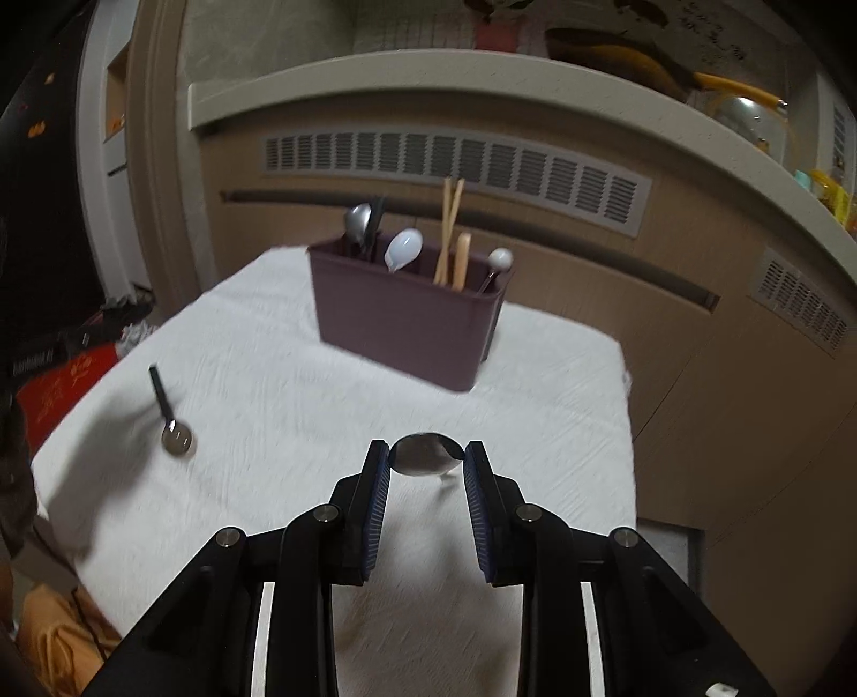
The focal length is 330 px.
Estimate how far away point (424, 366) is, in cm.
30.2
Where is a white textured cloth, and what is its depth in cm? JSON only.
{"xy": [284, 412], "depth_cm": 27.0}
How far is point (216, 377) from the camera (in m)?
0.291
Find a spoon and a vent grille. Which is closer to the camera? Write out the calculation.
Spoon: pixel (418, 453), depth ≈ 13.3 cm
Vent grille: pixel (578, 185), depth ≈ 31.4 cm
Comparison: 13.3 < 31.4
Closer: spoon
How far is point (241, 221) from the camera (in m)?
0.531
